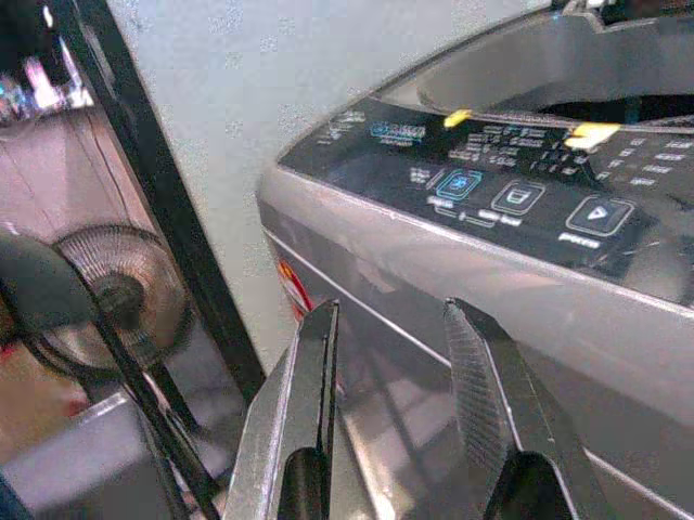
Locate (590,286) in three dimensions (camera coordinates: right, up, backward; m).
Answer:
(0.070, -0.009, -0.126)

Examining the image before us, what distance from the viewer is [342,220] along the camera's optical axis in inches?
10.05

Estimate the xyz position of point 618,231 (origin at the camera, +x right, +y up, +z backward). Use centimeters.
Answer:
(8.9, 0.8, -14.4)

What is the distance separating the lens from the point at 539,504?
67 mm

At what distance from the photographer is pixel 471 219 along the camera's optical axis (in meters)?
0.184

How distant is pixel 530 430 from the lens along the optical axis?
0.229 ft

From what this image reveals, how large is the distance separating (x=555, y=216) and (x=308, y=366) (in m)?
0.122

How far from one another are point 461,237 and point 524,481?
117 millimetres

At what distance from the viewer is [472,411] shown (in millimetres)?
87

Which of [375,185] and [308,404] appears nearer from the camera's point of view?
[308,404]

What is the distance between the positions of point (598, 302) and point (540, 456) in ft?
0.250

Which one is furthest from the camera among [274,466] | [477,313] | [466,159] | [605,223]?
[466,159]

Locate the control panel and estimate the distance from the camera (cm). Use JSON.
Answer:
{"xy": [509, 189], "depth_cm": 19.0}

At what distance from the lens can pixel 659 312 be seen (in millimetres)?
120

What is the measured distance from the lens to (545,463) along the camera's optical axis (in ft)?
0.216

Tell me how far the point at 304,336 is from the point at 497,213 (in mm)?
120

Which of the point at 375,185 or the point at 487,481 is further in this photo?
the point at 375,185

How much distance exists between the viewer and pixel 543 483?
0.217ft
